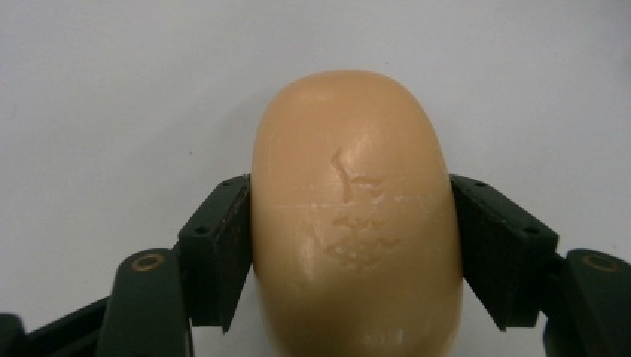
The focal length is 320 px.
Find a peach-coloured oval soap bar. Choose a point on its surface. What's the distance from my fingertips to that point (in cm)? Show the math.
Where the fingertips would meet: at (343, 200), depth ≈ 11.4 cm
Peach-coloured oval soap bar: at (357, 268), depth ≈ 7.4 cm
Ahead = object depth - fingertip depth = 7.4 - 11.4 = -4.0 cm
Right of the fingertips ≈ 0.0 cm
Down from the fingertips ≈ 1.3 cm
Distance = √(ahead² + right² + down²) = √((-4.0)² + 0.0² + 1.3²) = 4.2 cm
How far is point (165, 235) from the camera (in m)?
0.125
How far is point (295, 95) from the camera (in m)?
0.093
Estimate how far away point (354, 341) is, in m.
0.073
